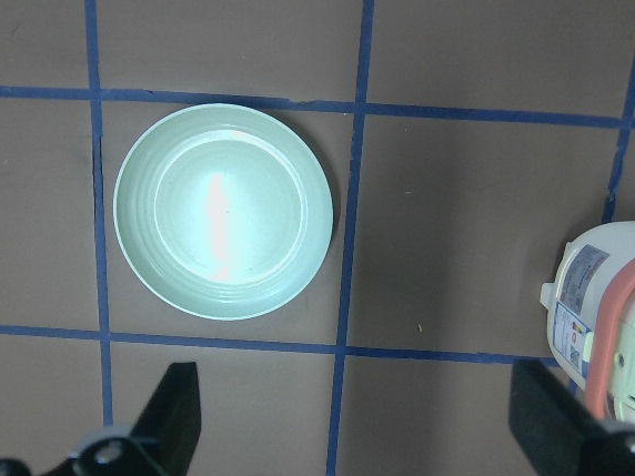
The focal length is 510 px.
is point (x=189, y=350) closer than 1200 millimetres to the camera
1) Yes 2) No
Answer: 1
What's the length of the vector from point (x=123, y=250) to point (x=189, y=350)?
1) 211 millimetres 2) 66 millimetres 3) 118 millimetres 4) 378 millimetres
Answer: 3
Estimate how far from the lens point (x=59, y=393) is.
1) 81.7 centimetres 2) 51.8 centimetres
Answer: 2
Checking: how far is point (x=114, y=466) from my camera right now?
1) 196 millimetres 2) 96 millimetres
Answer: 2
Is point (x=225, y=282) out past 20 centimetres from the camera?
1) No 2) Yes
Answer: 2
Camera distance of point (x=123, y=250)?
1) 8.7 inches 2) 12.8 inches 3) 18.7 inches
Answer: 3
